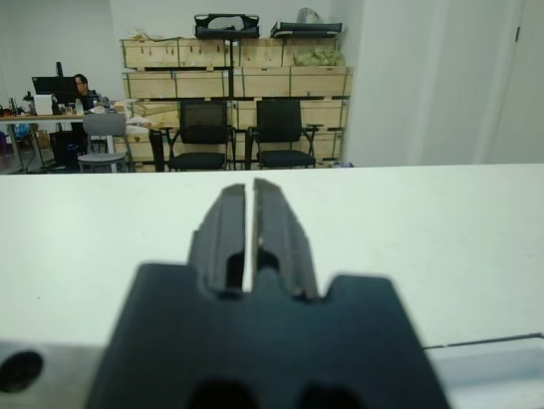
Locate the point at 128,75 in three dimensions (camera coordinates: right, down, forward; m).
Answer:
(-1.245, -1.118, 2.482)

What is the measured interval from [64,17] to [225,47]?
257.3 centimetres

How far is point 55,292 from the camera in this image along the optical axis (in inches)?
9.25

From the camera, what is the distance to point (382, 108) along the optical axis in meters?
2.281

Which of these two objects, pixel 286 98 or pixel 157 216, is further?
pixel 286 98

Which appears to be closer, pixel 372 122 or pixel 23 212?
pixel 23 212

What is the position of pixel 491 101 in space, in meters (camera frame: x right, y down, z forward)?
(1.388, -0.653, 2.001)

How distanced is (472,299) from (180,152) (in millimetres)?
2415

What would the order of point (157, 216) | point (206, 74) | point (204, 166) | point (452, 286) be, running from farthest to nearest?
point (206, 74) > point (204, 166) > point (157, 216) > point (452, 286)

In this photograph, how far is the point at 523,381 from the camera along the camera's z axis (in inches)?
6.67

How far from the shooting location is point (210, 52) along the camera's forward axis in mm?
2523

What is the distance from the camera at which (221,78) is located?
2557 millimetres

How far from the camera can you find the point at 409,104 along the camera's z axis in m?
2.217

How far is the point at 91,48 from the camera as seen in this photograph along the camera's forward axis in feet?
11.786

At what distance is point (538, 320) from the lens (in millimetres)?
226

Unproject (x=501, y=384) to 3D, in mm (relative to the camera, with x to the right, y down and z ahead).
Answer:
(127, 100, 168)

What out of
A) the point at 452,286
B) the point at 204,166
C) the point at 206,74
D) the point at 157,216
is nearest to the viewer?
the point at 452,286

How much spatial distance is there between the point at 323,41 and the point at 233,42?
0.755 metres

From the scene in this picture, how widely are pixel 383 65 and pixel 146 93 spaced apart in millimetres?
1909

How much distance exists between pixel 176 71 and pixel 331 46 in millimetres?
1325

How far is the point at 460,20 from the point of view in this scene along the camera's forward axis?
1.971 m

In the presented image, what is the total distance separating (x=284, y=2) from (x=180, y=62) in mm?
1129

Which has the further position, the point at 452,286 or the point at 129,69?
the point at 129,69
